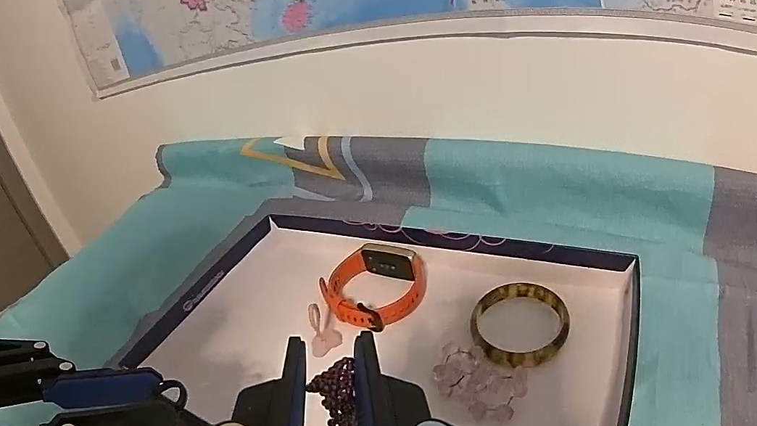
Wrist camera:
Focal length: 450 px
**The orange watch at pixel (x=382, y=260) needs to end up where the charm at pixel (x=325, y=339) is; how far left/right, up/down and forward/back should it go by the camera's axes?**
40mm to the left, 51mm down, 28mm back.

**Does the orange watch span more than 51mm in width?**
Yes.

